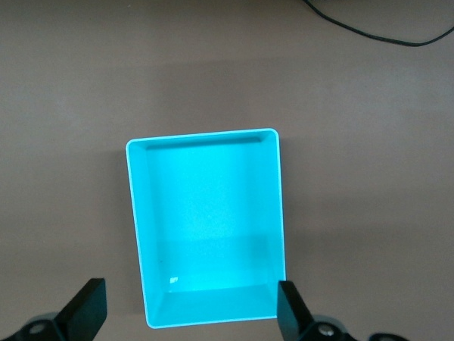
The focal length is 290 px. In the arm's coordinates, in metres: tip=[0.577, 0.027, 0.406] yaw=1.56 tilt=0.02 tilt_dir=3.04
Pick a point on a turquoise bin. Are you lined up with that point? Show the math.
Turquoise bin: at (207, 201)
Where the gripper would land: (205, 190)
Offset right in the image ≈ 0.003 m
Offset up in the image ≈ -0.021 m
Image right, in the arm's axes = (cos(yaw), sin(yaw)) = (cos(1.56), sin(1.56)) = (0.011, 1.000)
Image up, in the arm's axes = (-sin(yaw), cos(yaw)) = (-1.000, 0.011)
Move = offset right × image right + offset up × image up = 0.003 × (0.011, 1.000) + (-0.021) × (-1.000, 0.011) = (0.021, 0.003) m
Goal = tip + move = (0.577, 0.027) + (0.021, 0.003) = (0.598, 0.030) m
Distance to move = √(0.021² + 0.003²) = 0.021 m
Lined up (within 0.02 m)? 0.021 ≥ 0.02, so no
